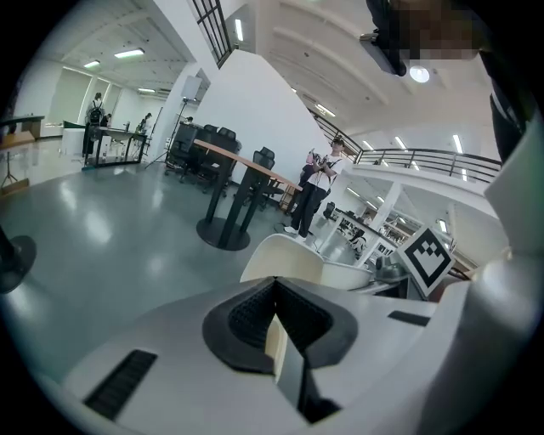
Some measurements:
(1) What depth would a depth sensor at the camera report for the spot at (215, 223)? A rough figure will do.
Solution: about 1.3m
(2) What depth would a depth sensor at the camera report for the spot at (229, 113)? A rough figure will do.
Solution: about 2.5m
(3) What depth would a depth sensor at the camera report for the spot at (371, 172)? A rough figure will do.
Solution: about 3.7m
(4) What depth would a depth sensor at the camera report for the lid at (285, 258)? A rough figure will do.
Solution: about 0.3m
